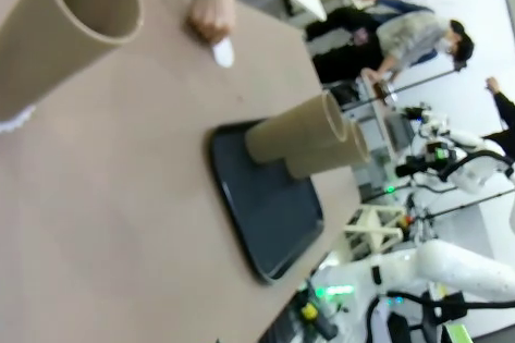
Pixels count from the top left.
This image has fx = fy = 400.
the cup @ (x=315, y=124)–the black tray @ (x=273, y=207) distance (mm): 173
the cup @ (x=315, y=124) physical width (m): 0.070
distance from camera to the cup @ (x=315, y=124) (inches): 24.3
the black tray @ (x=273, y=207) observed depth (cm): 70.5
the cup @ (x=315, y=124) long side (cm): 17.4
